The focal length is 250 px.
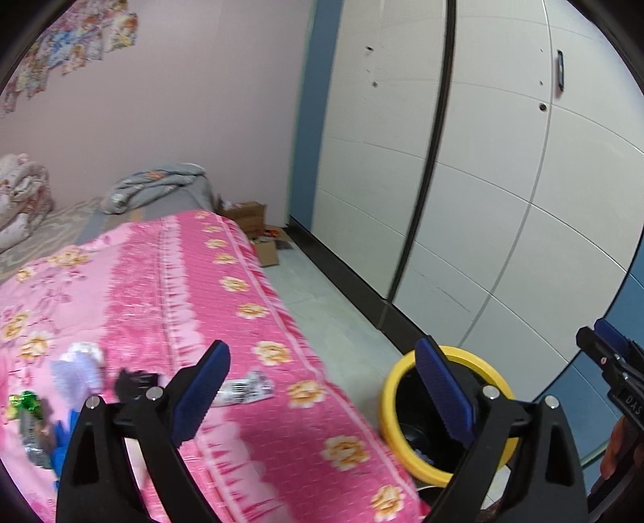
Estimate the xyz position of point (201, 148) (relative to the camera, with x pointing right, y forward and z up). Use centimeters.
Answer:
(-77.6, 131.2, 81.3)

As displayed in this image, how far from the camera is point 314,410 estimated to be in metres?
0.264

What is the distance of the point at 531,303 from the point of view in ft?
1.745

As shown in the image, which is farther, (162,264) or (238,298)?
(162,264)

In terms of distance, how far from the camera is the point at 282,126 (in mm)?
1496

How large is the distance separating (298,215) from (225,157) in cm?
66.9

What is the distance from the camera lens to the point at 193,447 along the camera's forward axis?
7.31 inches

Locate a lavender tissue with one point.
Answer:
(76, 369)

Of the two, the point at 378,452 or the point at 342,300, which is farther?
the point at 342,300

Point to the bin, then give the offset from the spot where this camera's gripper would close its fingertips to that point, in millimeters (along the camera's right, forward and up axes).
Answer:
(390, 398), offset (102, 196, -150)

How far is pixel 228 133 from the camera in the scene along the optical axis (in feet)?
4.421

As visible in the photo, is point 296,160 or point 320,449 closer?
point 320,449

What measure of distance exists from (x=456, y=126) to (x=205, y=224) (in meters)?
0.860

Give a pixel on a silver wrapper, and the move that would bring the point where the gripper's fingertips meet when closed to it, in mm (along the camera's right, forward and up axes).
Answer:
[245, 388], offset (-87, 120, -95)

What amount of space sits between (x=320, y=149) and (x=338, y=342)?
1078mm

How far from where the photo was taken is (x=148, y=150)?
112.4 centimetres

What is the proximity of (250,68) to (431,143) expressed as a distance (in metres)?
1.287

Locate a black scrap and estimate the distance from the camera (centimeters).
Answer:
(133, 380), 20.3 centimeters

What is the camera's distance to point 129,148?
3.424ft

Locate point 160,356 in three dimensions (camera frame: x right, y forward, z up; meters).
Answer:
(-0.224, 0.277, -0.115)

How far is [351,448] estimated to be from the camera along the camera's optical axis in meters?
0.229

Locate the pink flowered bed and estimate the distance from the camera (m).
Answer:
[169,290], 0.397 m
